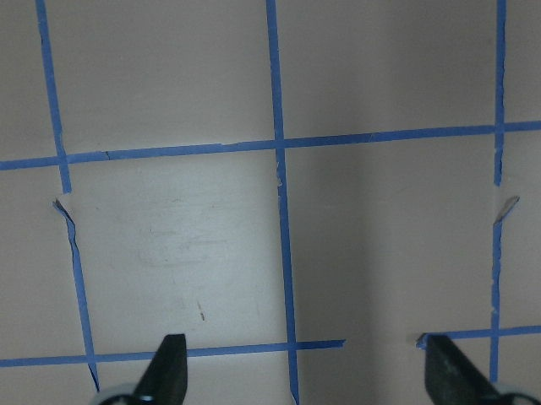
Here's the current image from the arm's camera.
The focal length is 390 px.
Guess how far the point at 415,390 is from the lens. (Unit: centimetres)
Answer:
47.8 cm
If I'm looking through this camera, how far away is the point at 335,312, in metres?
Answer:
0.463 m
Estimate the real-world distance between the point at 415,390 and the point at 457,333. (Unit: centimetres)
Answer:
8.7 cm
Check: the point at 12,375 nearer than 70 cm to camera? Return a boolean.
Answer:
true
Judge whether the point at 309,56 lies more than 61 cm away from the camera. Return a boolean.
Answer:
false
